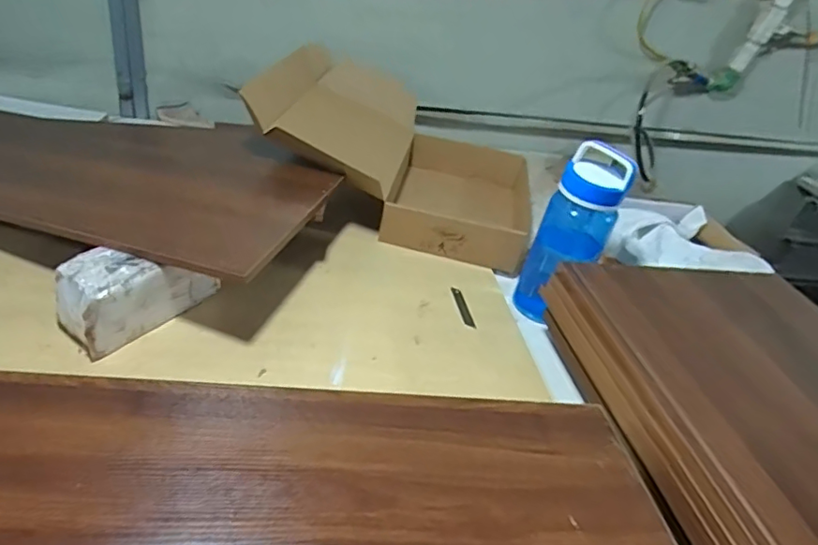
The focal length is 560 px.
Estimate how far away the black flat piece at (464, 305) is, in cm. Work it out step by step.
Edge pixels: (453, 287), (471, 327)
Actual size ≈ 7.3 cm
Apparent size = √((471 - 453)² + (327 - 287)²) = 44 px
Depth = focal length × actual size / apparent size = 560 × 7.3 / 44 = 92.9 cm
